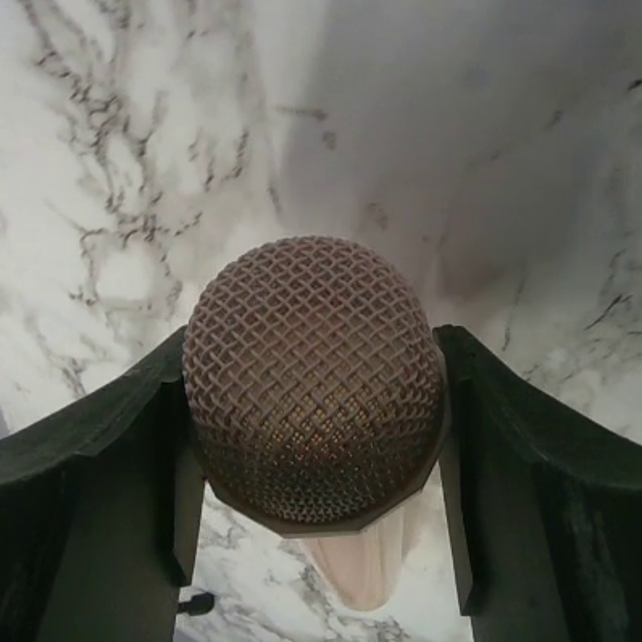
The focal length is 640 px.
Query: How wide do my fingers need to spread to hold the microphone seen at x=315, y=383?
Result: 0.046m
